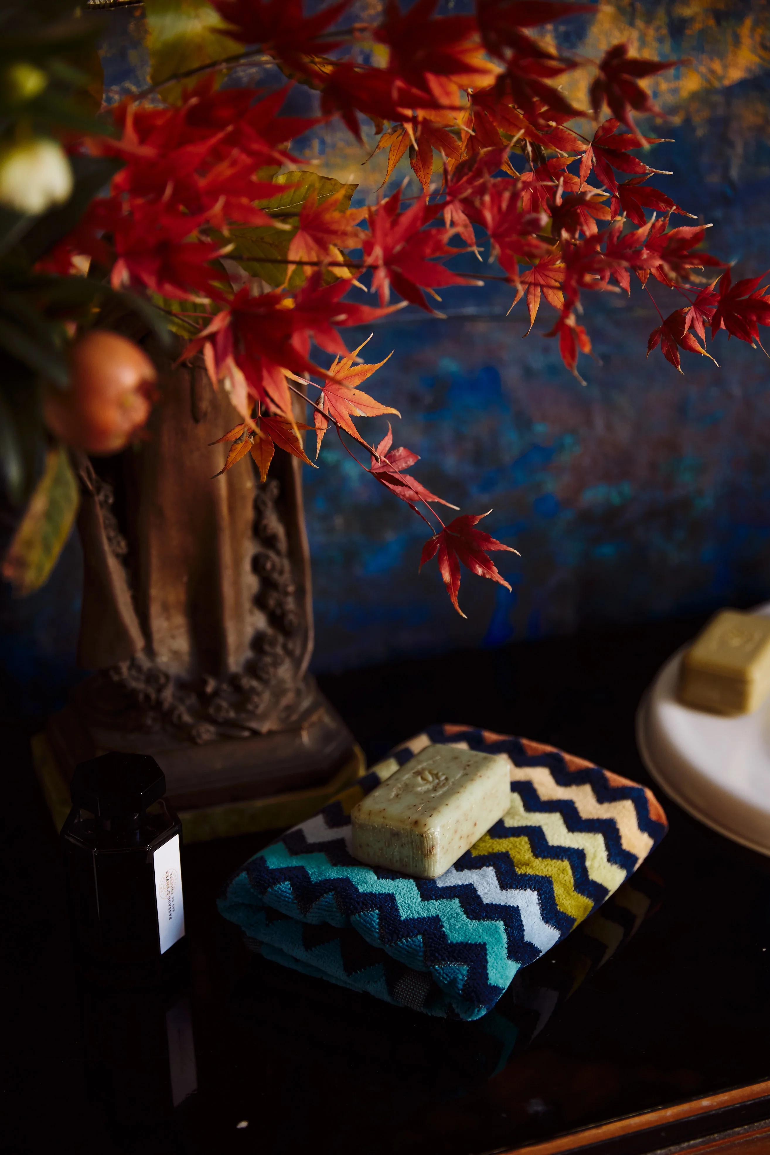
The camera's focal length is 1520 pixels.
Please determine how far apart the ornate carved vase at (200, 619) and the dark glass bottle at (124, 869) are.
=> 171 mm
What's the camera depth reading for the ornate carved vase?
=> 857 mm
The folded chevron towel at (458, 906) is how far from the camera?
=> 728 mm
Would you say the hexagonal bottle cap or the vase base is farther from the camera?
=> the vase base
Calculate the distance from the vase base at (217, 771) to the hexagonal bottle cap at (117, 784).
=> 126 mm
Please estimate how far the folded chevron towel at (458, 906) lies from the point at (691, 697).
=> 299 mm
